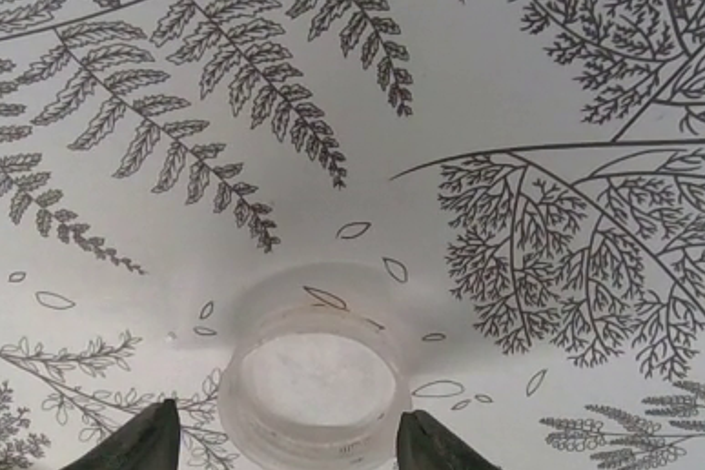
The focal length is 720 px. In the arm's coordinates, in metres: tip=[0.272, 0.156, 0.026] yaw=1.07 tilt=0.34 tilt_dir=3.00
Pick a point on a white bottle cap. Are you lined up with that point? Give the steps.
White bottle cap: at (312, 383)
Spot straight below the gripper: (296, 376)
Offset right in the picture ≈ 0.004 m
Offset up in the picture ≈ -0.003 m
Picture right, in the arm's axes = (cos(yaw), sin(yaw)) = (cos(1.07), sin(1.07)) = (0.480, 0.877)
Picture up, in the arm's axes = (-sin(yaw), cos(yaw)) = (-0.877, 0.480)
Move = offset right · picture right + offset up · picture up = 0.004 · (0.480, 0.877) + (-0.003) · (-0.877, 0.480) = (0.005, 0.002) m
New position = tip + move = (0.272, 0.156) + (0.005, 0.002) = (0.277, 0.158) m
Distance to move = √(0.005² + 0.002²) = 0.005 m
Lined up (within 0.02 m)? 0.005 < 0.02, so yes
